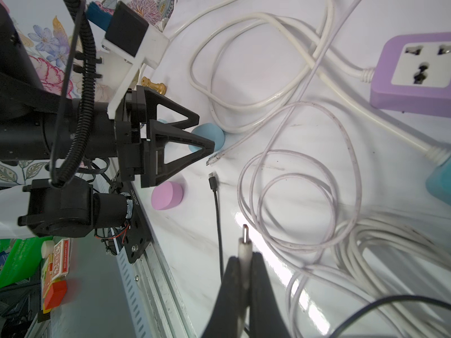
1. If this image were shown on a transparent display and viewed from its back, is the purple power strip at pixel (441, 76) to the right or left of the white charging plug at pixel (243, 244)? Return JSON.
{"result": "left"}
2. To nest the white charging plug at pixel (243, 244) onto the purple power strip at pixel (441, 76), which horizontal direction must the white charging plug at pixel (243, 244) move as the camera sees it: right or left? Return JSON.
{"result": "right"}
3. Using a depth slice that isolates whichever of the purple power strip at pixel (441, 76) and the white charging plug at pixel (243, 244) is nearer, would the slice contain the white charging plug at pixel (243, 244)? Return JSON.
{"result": "yes"}
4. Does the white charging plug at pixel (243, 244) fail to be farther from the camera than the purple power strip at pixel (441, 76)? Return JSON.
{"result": "yes"}
